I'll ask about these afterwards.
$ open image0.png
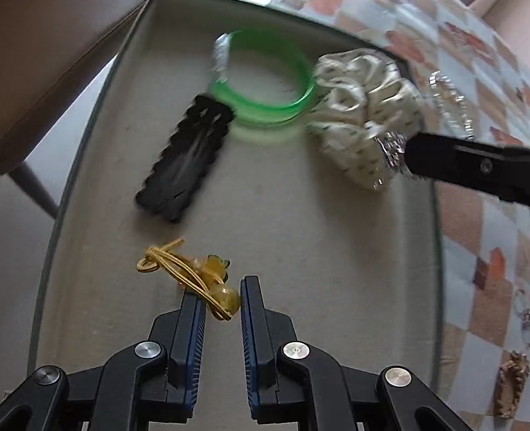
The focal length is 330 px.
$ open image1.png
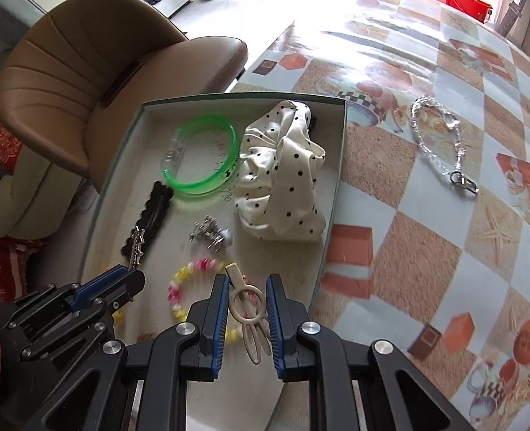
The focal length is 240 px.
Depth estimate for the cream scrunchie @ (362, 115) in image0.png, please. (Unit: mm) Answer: 202 mm.
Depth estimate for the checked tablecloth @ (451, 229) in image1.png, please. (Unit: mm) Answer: Estimated at 150 mm.
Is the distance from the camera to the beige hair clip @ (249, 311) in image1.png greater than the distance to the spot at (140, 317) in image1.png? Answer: no
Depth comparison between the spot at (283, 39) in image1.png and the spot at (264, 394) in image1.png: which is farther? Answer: The more distant is the spot at (283, 39) in image1.png.
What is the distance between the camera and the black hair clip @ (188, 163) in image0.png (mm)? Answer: Maybe 179 mm.
